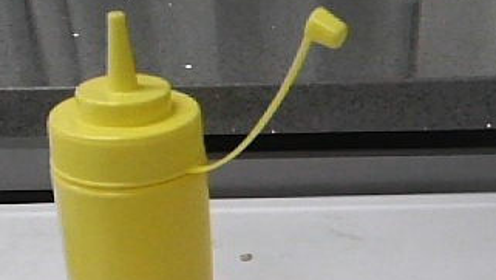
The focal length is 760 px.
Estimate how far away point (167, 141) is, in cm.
28.3
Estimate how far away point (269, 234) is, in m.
0.548
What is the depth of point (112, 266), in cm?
29.9
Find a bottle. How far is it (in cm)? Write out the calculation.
Location: (127, 140)
Edge pixels: (65, 243), (209, 225)
Span in the image = sqrt((209 - 65)^2 + (243 - 225)^2) = 145 px
Physical span ≈ 5.8 cm
Distance from the camera = focal length * physical span / span in the image = 760 * 5.8 / 145 = 30.4 cm
